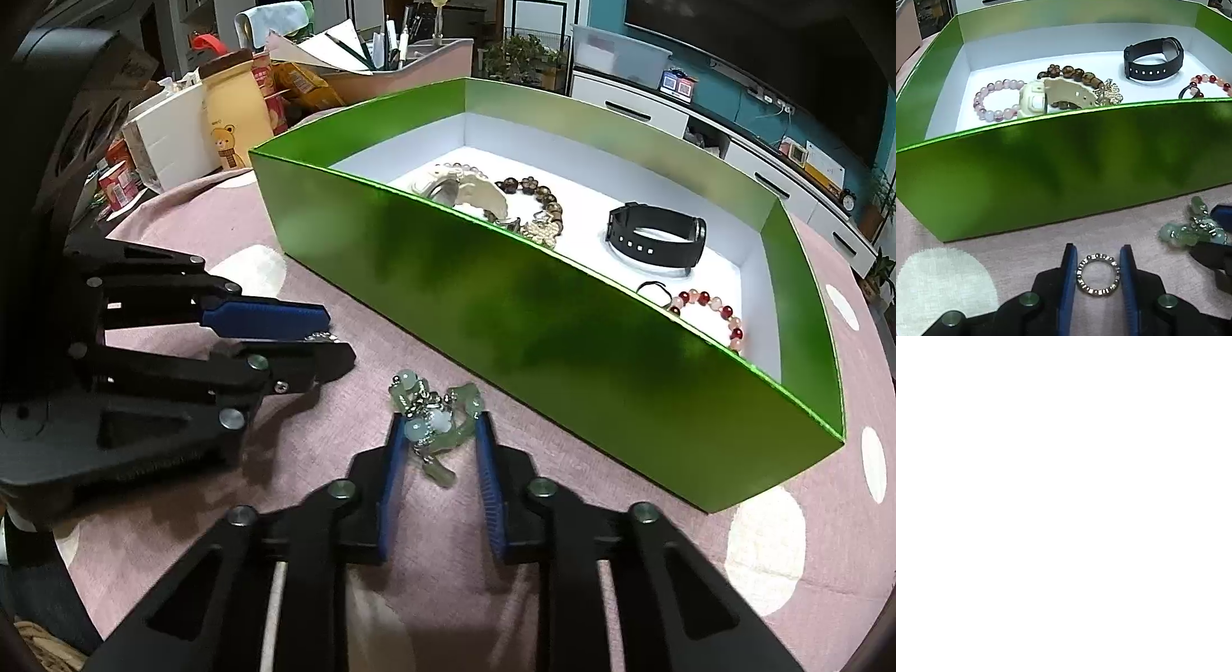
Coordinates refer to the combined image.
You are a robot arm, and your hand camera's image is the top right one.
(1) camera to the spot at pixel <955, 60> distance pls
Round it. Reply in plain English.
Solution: The camera is separated from the spot at pixel <955, 60> by 21cm.
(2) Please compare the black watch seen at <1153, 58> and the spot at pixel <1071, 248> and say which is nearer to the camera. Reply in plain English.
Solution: Between the black watch seen at <1153, 58> and the spot at pixel <1071, 248>, the one more in the foreground is the spot at pixel <1071, 248>.
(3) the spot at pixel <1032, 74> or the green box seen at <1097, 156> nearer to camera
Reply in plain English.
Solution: Depth-wise, of the spot at pixel <1032, 74> and the green box seen at <1097, 156>, the nearer is the green box seen at <1097, 156>.
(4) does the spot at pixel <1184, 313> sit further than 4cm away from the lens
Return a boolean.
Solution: True
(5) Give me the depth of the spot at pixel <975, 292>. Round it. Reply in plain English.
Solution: The picture puts the spot at pixel <975, 292> at a depth of 12cm.
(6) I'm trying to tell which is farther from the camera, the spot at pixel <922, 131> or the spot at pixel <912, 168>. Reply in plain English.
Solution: As for the spot at pixel <922, 131> and the spot at pixel <912, 168>, the farther away is the spot at pixel <922, 131>.
